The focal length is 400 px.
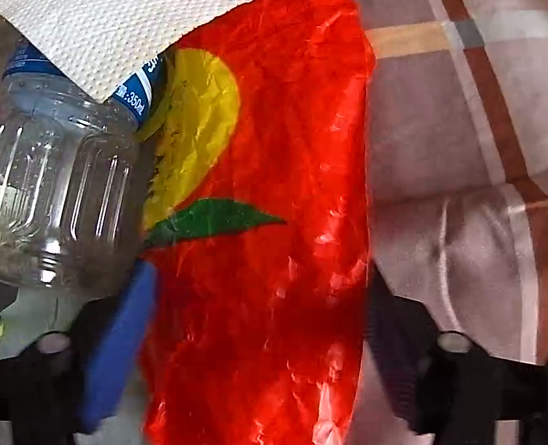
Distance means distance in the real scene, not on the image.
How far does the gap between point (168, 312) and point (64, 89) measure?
80mm

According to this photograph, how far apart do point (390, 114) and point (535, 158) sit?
0.061m

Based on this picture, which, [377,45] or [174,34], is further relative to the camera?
[377,45]

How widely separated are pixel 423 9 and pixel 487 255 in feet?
0.355

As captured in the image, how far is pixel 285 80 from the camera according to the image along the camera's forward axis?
0.382 feet

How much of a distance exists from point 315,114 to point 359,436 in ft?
0.375

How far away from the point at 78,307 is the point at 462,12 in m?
0.217

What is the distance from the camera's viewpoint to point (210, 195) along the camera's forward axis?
0.113 meters

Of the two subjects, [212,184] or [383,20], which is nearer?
[212,184]

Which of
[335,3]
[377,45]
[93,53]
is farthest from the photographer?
[377,45]

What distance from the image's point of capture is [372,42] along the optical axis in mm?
152

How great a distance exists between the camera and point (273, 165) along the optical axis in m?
0.111

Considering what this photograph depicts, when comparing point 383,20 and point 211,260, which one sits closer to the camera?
point 211,260

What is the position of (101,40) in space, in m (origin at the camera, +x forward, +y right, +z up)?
(0.104, -0.052, 0.054)

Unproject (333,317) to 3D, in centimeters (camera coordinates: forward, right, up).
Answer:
(10.3, 1.6, -2.5)

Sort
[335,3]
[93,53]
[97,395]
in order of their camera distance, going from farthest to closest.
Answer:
[335,3] > [93,53] > [97,395]

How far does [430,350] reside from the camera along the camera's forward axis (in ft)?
0.263

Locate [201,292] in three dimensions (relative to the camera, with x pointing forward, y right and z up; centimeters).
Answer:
(10.7, -2.0, -1.9)

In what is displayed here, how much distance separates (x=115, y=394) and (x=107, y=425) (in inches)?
3.89

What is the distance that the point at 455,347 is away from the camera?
0.259 feet

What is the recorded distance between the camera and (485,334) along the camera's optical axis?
4.81 inches

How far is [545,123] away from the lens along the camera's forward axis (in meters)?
0.127

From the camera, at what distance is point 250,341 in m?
0.102
